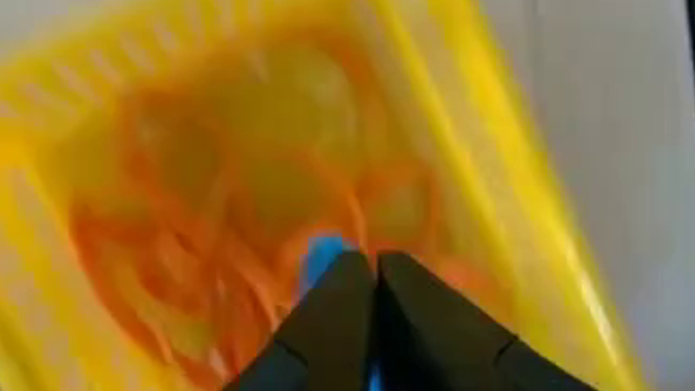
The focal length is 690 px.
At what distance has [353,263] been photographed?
0.101 m

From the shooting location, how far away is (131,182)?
6.87 inches

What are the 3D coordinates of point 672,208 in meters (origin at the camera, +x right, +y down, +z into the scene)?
(0.099, 0.004, 0.216)

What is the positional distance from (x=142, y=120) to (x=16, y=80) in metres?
0.047

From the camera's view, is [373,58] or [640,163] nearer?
[373,58]

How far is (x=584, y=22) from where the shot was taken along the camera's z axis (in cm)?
20.1

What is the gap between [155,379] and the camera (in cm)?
17.3

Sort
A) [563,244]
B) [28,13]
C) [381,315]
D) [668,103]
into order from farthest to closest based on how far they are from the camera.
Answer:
[668,103] > [28,13] > [563,244] > [381,315]

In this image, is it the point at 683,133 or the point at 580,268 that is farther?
the point at 683,133

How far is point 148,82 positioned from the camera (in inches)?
6.61

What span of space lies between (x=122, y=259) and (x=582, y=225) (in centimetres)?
13.2

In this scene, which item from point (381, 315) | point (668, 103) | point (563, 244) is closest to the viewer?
point (381, 315)

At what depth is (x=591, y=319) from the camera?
0.152 meters

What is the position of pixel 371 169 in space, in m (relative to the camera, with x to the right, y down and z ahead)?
(0.006, -0.007, 0.188)

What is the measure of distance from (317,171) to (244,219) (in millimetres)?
23

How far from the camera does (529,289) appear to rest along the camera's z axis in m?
0.172

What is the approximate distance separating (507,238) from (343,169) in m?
0.047

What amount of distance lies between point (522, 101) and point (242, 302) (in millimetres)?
97

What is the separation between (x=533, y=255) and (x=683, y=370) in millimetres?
99

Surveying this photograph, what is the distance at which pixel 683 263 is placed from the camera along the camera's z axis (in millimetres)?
219

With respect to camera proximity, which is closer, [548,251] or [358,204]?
[548,251]

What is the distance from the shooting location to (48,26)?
17.0cm

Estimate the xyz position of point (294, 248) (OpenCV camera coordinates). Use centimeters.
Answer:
(-1.4, 1.4, 17.9)
